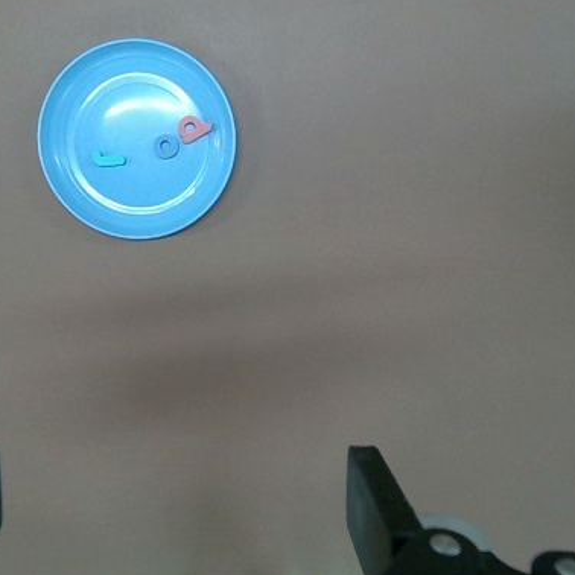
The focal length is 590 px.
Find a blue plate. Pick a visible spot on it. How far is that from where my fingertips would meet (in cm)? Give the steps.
Where the fingertips would meet: pixel (176, 459), depth ≈ 16.4 cm
Blue plate: pixel (136, 119), depth ≈ 60.0 cm
Ahead = object depth - fingertip depth = 60.0 - 16.4 = 43.6 cm
Right of the fingertips ≈ -6.8 cm
Down from the fingertips ≈ -18.1 cm
Distance = √(ahead² + right² + down²) = √(43.6² + (-6.8)² + (-18.1)²) = 47.7 cm
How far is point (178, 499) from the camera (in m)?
0.669
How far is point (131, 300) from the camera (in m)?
0.636
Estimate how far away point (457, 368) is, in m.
0.647
